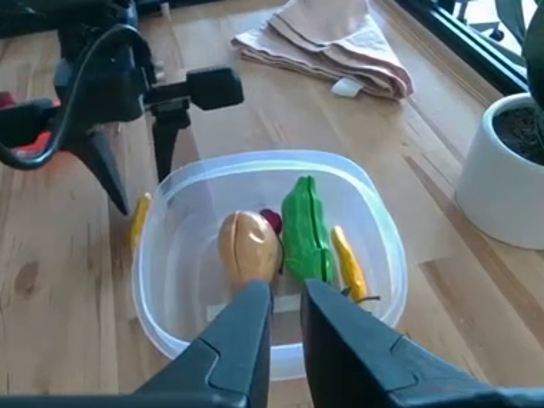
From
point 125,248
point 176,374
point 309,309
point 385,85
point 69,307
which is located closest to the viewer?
point 176,374

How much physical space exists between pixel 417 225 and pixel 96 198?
0.937 feet

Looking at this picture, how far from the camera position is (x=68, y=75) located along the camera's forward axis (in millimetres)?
297

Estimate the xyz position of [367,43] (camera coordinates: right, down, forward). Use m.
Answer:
(0.115, -0.196, 0.584)

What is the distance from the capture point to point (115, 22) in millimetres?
307

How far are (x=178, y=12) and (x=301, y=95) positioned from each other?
298 mm

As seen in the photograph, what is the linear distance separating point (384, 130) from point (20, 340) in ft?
1.25

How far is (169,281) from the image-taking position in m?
0.36

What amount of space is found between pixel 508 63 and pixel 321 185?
0.29m

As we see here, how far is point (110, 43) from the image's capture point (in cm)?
30.3

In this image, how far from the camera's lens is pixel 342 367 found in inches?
2.93

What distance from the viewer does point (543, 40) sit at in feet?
0.87

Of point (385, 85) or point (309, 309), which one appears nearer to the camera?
point (309, 309)

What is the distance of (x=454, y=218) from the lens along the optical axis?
39.8cm

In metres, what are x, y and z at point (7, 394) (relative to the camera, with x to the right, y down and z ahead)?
(-0.175, 0.126, 0.289)

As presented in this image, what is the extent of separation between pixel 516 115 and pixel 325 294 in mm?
348

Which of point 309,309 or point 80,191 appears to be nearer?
point 309,309

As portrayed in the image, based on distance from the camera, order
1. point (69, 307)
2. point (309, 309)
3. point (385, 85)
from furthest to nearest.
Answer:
point (385, 85) → point (69, 307) → point (309, 309)

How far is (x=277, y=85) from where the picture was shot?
55.3cm

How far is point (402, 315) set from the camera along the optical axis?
332mm

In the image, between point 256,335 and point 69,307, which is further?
point 69,307

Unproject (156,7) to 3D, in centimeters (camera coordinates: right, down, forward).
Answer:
(-17.6, -29.6, 70.1)

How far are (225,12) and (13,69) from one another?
0.31m
